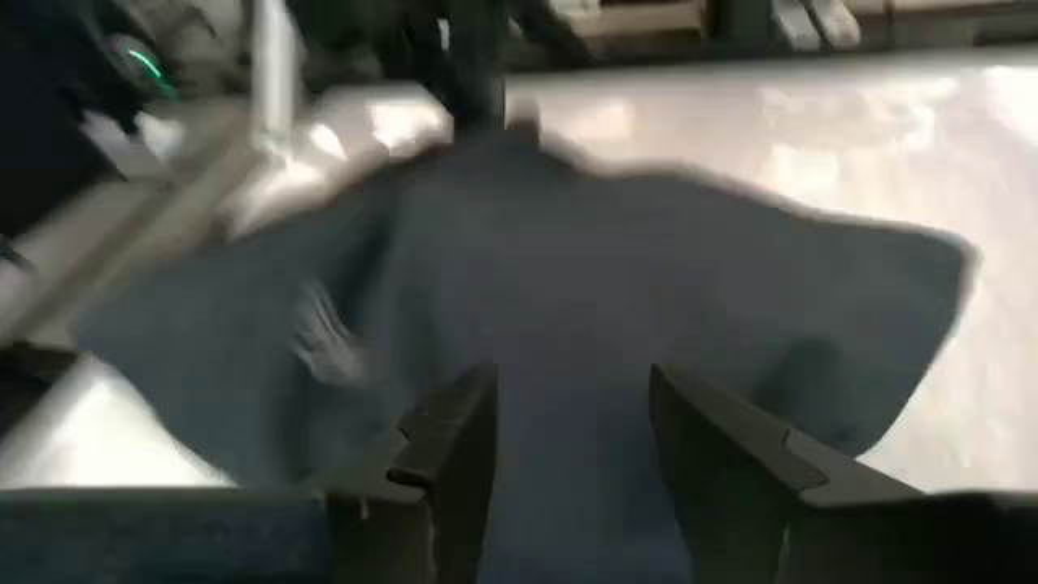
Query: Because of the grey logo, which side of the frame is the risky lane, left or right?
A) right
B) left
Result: B) left
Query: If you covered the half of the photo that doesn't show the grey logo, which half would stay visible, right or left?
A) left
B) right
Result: A) left
